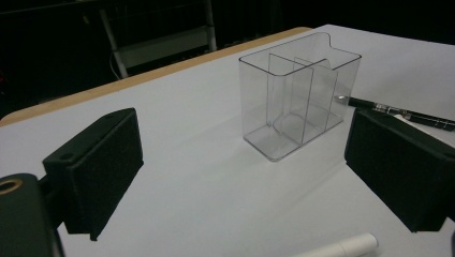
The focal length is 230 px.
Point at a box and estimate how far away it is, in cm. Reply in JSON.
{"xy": [297, 102], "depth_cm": 22.6}
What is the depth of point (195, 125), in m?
0.325
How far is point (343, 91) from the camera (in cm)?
26.7
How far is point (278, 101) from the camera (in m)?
0.214
